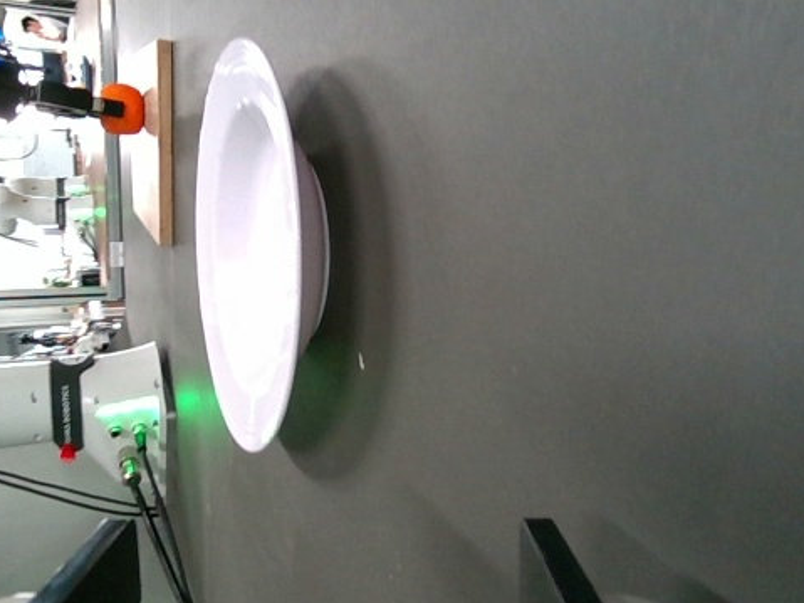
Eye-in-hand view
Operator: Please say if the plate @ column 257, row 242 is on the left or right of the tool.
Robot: left
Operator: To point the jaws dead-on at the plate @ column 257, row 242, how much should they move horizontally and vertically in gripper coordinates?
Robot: left: 5.0 cm, then up: 7.4 cm
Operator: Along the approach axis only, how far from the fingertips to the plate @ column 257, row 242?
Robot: 24.8 cm
